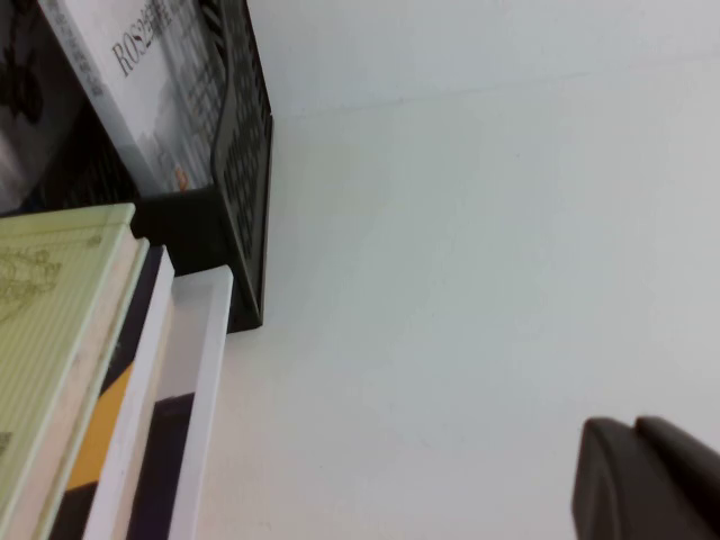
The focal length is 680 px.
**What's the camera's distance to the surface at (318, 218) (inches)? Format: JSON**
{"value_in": 18.2}

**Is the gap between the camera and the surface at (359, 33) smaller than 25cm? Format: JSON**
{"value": false}

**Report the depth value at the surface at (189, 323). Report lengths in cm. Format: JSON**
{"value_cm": 31.9}

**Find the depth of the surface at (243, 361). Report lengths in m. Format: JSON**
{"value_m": 0.363}

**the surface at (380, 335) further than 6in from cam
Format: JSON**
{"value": true}

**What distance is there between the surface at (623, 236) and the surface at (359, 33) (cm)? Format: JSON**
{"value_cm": 28.1}

